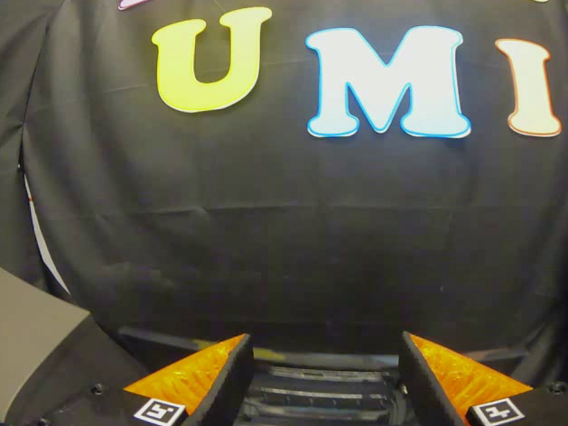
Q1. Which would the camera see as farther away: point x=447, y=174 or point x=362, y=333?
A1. point x=362, y=333

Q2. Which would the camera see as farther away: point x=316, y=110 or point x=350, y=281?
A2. point x=350, y=281

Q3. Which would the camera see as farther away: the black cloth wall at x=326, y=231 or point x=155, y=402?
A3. black cloth wall at x=326, y=231

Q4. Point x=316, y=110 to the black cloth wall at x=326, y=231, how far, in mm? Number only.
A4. 316

